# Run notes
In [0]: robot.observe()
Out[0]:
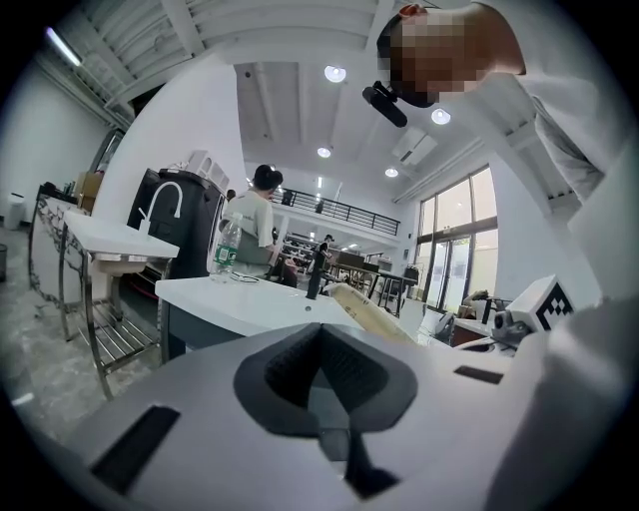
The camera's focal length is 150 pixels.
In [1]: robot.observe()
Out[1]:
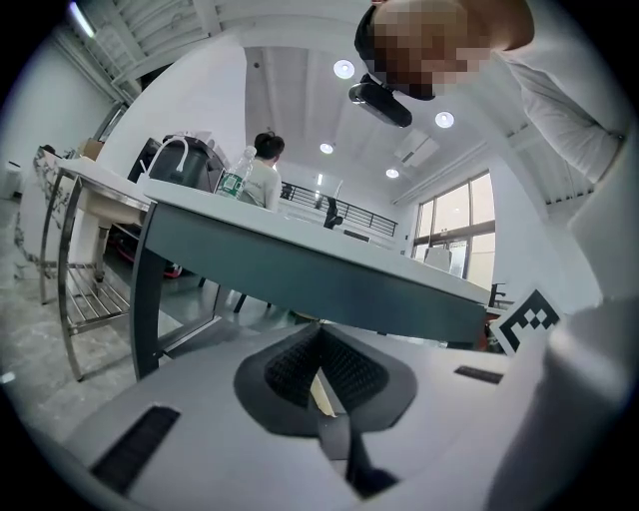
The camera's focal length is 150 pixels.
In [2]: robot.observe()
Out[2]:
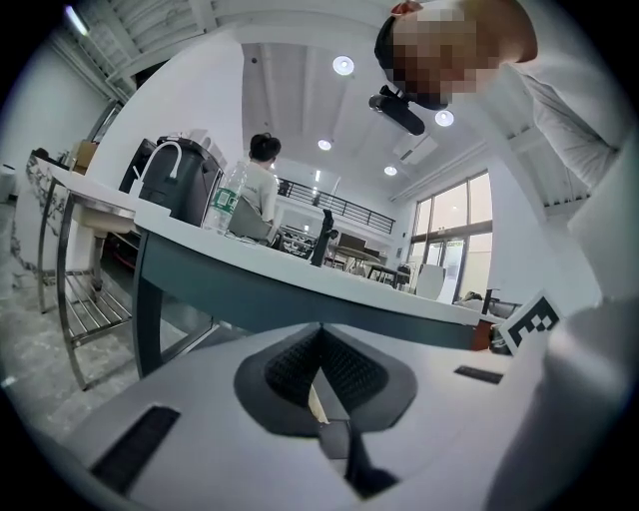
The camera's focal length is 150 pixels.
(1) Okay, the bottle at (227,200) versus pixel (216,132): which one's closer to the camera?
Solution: It's the bottle at (227,200).
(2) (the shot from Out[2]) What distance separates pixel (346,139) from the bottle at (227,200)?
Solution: Estimated: 20.1 ft.
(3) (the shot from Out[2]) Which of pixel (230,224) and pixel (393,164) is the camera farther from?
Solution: Pixel (393,164) is the more distant one.
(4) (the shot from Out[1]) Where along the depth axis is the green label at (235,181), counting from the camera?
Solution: The camera is 1.1 ft from the green label at (235,181).
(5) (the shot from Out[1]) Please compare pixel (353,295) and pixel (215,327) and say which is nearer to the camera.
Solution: Pixel (353,295).
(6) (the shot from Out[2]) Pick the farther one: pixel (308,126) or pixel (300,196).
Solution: It's pixel (300,196).
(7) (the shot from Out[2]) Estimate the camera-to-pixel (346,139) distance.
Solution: 15.6 ft or so.
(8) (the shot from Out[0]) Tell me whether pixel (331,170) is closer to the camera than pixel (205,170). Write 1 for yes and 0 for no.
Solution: 0
